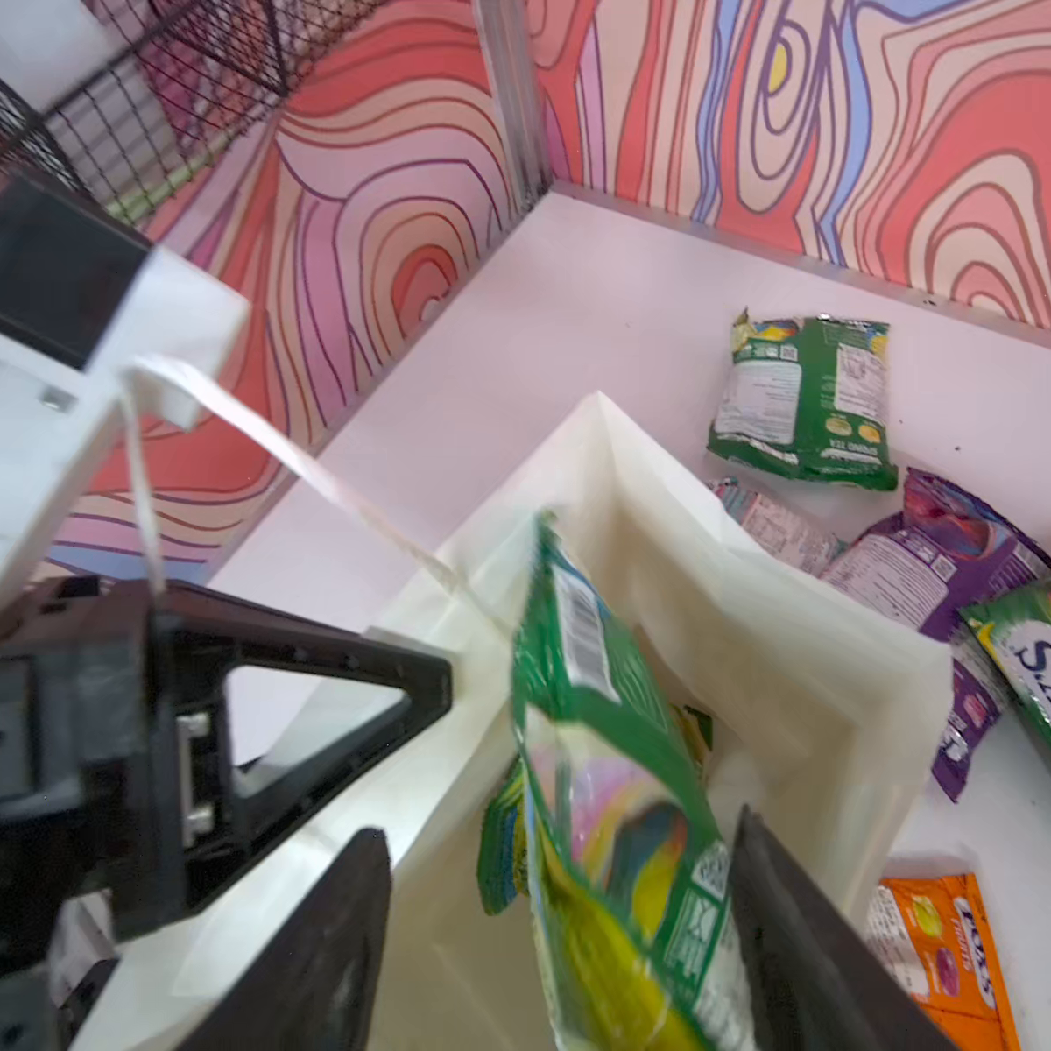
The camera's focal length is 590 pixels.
Does the green snack pouch @ column 802, row 413 have a width larger than 24 cm?
No.
The purple pouch @ column 942, row 556 or the green snack pouch @ column 802, row 413, which one's closer?
Between the purple pouch @ column 942, row 556 and the green snack pouch @ column 802, row 413, the nearer to the camera turns out to be the purple pouch.
